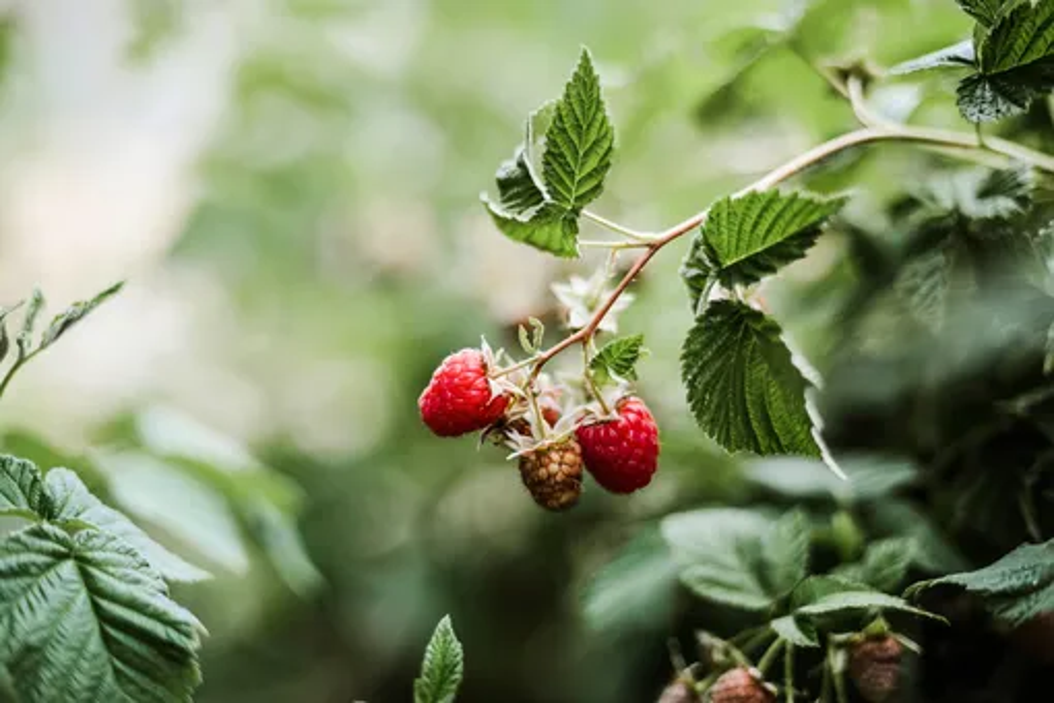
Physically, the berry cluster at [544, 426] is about 49 mm in length.
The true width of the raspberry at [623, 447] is 17 mm.
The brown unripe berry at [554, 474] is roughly 13 mm across.
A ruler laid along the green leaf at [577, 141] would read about 31 mm.
